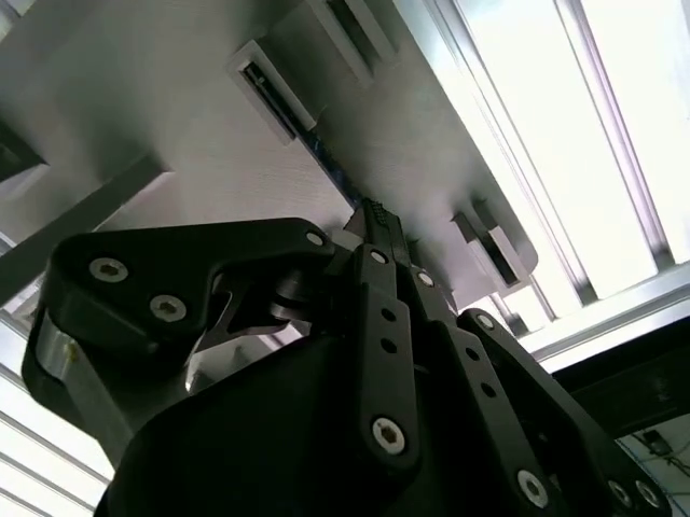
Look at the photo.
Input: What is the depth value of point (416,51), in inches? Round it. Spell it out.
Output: six inches
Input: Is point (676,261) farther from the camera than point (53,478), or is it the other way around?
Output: point (53,478)
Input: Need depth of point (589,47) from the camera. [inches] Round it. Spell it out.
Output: seven inches
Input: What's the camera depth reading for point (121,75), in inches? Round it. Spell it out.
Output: seven inches
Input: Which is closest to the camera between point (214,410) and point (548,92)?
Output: point (214,410)
